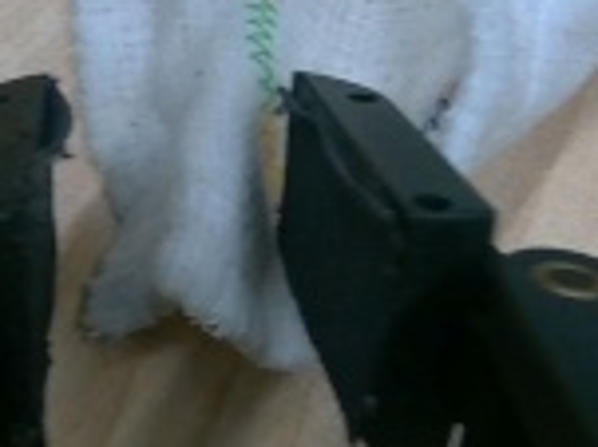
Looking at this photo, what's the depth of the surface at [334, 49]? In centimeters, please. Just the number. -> 11.2
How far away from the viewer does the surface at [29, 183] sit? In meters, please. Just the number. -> 0.077
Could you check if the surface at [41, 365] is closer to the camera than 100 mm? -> Yep
